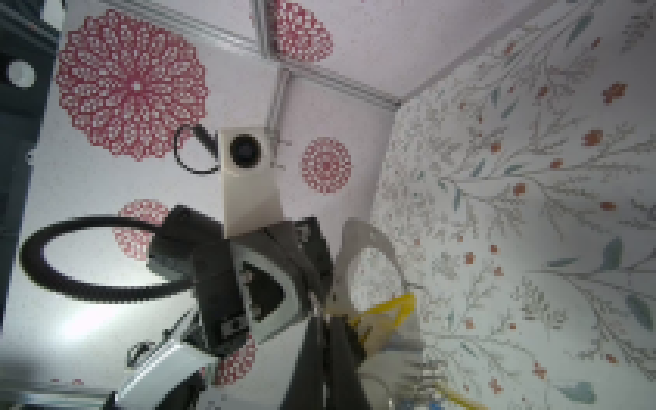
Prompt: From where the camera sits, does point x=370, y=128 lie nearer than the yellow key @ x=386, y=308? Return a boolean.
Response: False

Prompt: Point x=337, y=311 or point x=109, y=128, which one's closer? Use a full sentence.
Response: Of point x=109, y=128 and point x=337, y=311, the shallower in depth is point x=337, y=311.

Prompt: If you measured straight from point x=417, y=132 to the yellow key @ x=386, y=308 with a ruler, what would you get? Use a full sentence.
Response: The real-world distance between point x=417, y=132 and the yellow key @ x=386, y=308 is approximately 50.4 centimetres.

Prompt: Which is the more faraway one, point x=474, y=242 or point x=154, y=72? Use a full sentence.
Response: Of point x=474, y=242 and point x=154, y=72, the more remote from the camera is point x=154, y=72.

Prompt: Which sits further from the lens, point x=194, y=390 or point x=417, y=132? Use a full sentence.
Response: Of point x=417, y=132 and point x=194, y=390, the more remote from the camera is point x=417, y=132.

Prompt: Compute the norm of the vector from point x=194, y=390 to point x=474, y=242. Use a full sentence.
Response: In the real scene, point x=194, y=390 and point x=474, y=242 are separated by 49.8 centimetres, point to point.

